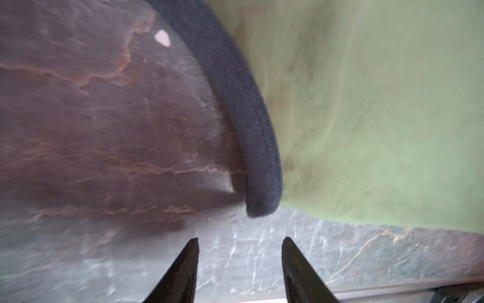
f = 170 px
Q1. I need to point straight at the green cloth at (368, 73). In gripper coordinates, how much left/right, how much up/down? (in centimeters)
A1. right: 8.8 cm, up: 8.0 cm

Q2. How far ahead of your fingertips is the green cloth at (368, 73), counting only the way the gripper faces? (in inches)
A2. 2.4 in

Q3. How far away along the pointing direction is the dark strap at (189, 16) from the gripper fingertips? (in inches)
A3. 1.3 in

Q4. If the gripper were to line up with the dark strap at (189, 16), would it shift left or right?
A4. left

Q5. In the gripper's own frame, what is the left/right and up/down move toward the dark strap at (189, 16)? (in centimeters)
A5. left: 2.2 cm, up: 10.4 cm

